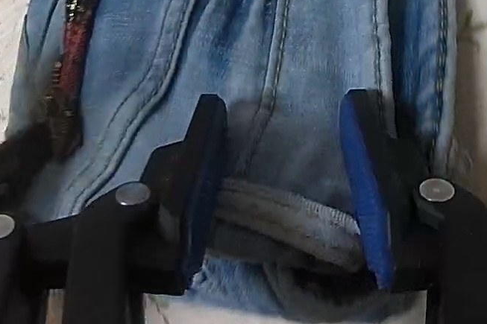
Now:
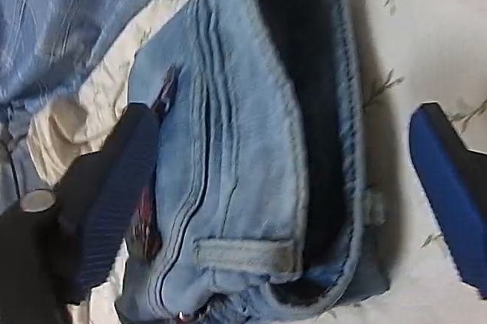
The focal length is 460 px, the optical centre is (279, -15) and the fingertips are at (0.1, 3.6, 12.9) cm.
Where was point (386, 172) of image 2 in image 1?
[469, 132]
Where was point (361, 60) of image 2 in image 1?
out of view
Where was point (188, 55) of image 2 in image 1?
out of view
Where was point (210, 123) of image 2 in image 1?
out of view
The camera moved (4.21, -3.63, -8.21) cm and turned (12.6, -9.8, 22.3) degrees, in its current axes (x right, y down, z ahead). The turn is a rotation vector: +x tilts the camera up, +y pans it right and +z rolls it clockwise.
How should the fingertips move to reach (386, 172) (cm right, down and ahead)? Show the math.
Same point in image 1: (469, 132)
Lens distortion: large, but it mostly cancels out here
Without the rotation = (469, 132) rotated by (-12.6, 9.8, -22.3) degrees = (664, 153)
Parallax in x = 664 − 386 = 278 px
Pixels from centre = 664 − 279 = 385 px
Depth = (focal length × move right − pixels from centre × move ahead) ÷ parallax = (460 × 4.21 − 385 × (-8.21)) ÷ 278 = (1936.6 − (-3160.85)) ÷ 278 = 5097.45 ÷ 278 = 18.3 cm
Right of the camera ≈ 4.6 cm
Down from the camera ≈ 8.1 cm
Offset = (right, down, depth) − fingertips = (4.6, 8.1, 18.3) − (0.1, 3.6, 12.9) = (4.5, 4.5, 5.4) cm
If I closed now, would that point be between the fingertips? no
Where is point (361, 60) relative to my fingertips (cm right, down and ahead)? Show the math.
Same point in image 1: out of view, so can't triangulate
Depth ≈ 21.5 cm
Right of the camera = (x − centre x) × depth ÷ focal length = (361 − 279) × 21.5 ÷ 460 = 3.8 cm
Down from the camera = (y − centre y) × depth ÷ focal length = (60 − (-15)) × 21.5 ÷ 460 = 3.5 cm
Offset = (right, down, depth) − fingertips = (3.8, 3.5, 21.5) − (0.1, 3.6, 12.9) = (3.7, -0.1, 8.6) cm
If I closed now, would that point be between the fingertips? no
